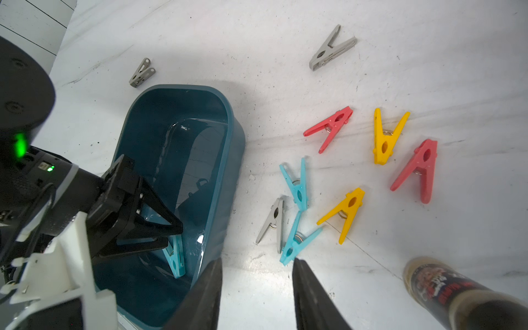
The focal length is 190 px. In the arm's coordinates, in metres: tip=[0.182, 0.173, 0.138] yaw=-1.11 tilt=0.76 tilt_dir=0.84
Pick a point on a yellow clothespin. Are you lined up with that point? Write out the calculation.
Yellow clothespin: pixel (352, 202)
Where the gripper would land if it went straight down: (295, 239)
Error right in the picture ≈ 0.062 m
Error up in the picture ≈ 0.037 m
Picture right, in the arm's axes = (cos(yaw), sin(yaw)) = (cos(-1.11), sin(-1.11)) = (0.445, -0.896)
Picture up, in the arm's axes = (-sin(yaw), cos(yaw)) = (0.896, 0.445)
Move = error right × picture right + error up × picture up = 0.062 × (0.445, -0.896) + 0.037 × (0.896, 0.445) = (0.061, -0.039) m
Goal = tip + move = (0.182, 0.173) + (0.061, -0.039) = (0.243, 0.134) m
Distance to move = √(0.061² + (-0.039)²) = 0.072 m
Lined up (within 0.02 m)? 0.072 ≥ 0.02, so no
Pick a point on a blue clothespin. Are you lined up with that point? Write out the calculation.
Blue clothespin: pixel (297, 189)
Where the gripper would land if it went straight down: (295, 239)
Error right in the picture ≈ 0.007 m
Error up in the picture ≈ 0.051 m
Picture right, in the arm's axes = (cos(yaw), sin(yaw)) = (cos(-1.11), sin(-1.11)) = (0.445, -0.896)
Picture up, in the arm's axes = (-sin(yaw), cos(yaw)) = (0.896, 0.445)
Move = error right × picture right + error up × picture up = 0.007 × (0.445, -0.896) + 0.051 × (0.896, 0.445) = (0.049, 0.016) m
Goal = tip + move = (0.182, 0.173) + (0.049, 0.016) = (0.231, 0.189) m
Distance to move = √(0.049² + 0.016²) = 0.052 m
Lined up (within 0.02 m)? 0.052 ≥ 0.02, so no
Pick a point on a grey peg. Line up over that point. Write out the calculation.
Grey peg: pixel (329, 52)
Where the gripper would land if it went straight down: (295, 239)
Error right in the picture ≈ 0.052 m
Error up in the picture ≈ 0.208 m
Picture right, in the arm's axes = (cos(yaw), sin(yaw)) = (cos(-1.11), sin(-1.11)) = (0.445, -0.896)
Picture up, in the arm's axes = (-sin(yaw), cos(yaw)) = (0.896, 0.445)
Move = error right × picture right + error up × picture up = 0.052 × (0.445, -0.896) + 0.208 × (0.896, 0.445) = (0.210, 0.046) m
Goal = tip + move = (0.182, 0.173) + (0.210, 0.046) = (0.392, 0.219) m
Distance to move = √(0.210² + 0.046²) = 0.215 m
Already lined up (within 0.02 m)? 0.215 ≥ 0.02, so no
